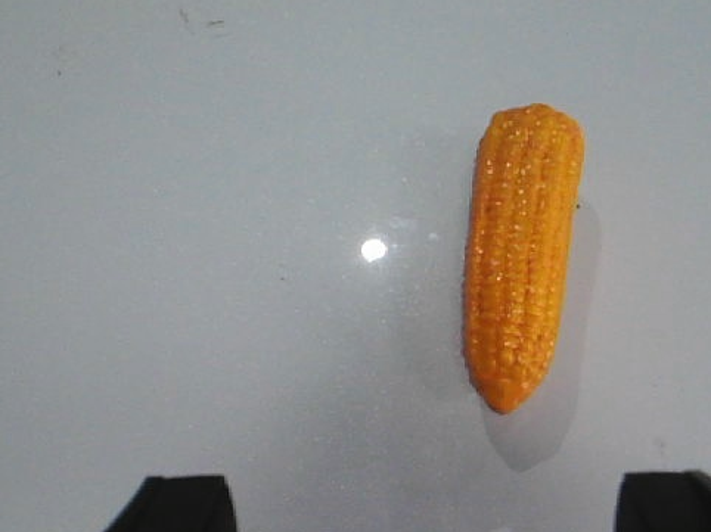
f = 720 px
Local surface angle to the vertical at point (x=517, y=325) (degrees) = 73°
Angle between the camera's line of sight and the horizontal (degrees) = 58°
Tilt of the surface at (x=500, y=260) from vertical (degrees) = 81°
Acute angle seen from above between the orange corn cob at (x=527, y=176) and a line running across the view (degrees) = 76°
